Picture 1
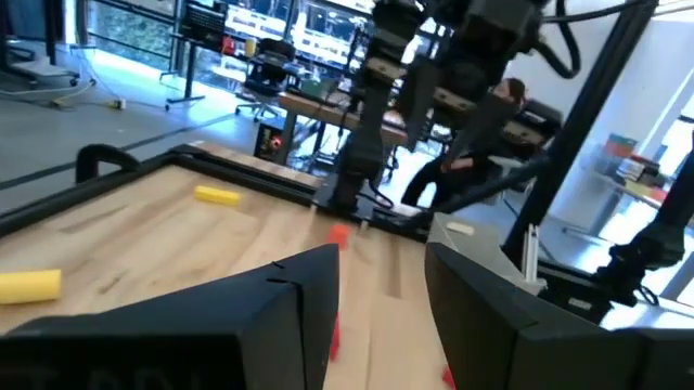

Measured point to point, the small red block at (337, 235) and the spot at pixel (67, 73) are 412 centimeters apart.
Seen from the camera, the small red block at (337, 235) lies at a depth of 62 centimeters.
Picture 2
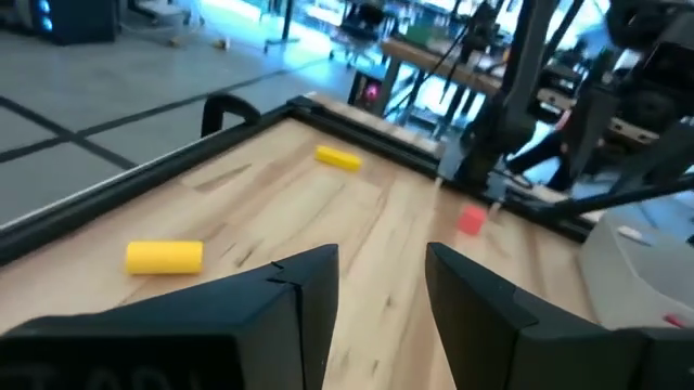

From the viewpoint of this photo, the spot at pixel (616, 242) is 47 centimeters away.
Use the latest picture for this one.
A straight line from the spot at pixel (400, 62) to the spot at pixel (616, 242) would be 161 centimeters long.
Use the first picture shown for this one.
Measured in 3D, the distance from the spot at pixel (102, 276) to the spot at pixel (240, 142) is 326 centimeters.
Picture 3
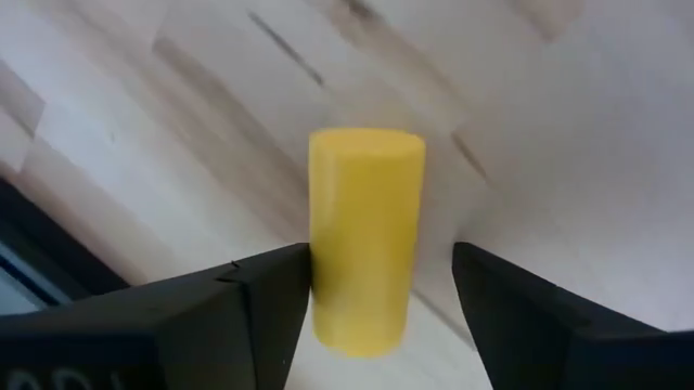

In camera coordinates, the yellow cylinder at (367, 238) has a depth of 9 centimeters.
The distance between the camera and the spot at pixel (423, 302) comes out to 12 centimeters.
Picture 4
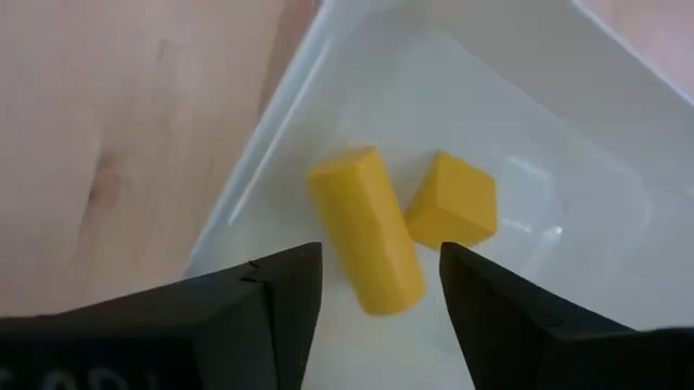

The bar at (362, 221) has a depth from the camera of 13 centimeters.
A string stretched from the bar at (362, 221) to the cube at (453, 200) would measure 4 centimeters.
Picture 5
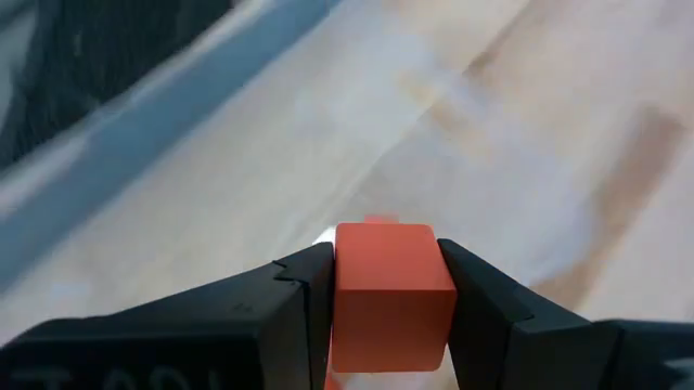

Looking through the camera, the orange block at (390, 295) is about 8 centimeters away.
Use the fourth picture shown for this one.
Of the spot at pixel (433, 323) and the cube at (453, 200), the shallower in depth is the cube at (453, 200).
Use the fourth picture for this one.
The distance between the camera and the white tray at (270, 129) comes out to 15 centimeters.
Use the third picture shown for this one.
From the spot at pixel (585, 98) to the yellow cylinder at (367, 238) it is 6 centimeters.
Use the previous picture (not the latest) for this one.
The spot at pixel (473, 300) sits 8 centimeters from the camera.
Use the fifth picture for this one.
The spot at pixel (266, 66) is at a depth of 24 centimeters.
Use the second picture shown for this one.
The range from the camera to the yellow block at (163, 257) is 31 centimeters.
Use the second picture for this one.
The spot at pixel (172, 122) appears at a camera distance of 213 centimeters.
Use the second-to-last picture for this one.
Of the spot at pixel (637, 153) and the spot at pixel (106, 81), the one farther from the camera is the spot at pixel (637, 153).
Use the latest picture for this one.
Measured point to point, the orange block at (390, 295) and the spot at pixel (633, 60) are 28 centimeters apart.
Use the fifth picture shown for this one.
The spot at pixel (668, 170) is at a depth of 22 centimeters.
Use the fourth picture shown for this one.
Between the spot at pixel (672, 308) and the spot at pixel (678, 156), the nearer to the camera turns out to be the spot at pixel (678, 156).
